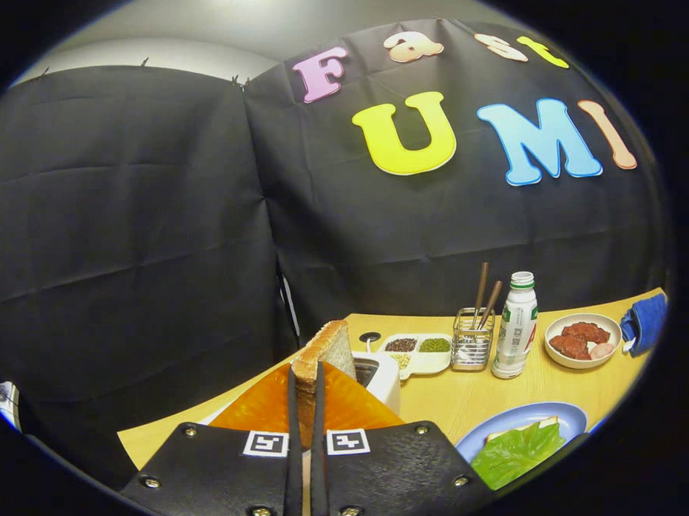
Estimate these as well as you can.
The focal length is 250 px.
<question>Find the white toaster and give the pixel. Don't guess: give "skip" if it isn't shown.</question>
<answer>384,375</answer>
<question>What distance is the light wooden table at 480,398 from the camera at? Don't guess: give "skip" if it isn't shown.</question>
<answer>0.296 m.</answer>
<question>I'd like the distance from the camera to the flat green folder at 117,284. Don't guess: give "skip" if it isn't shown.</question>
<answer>skip</answer>
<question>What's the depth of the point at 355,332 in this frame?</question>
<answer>0.652 m.</answer>
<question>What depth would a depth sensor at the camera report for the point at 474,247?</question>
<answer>0.651 m.</answer>
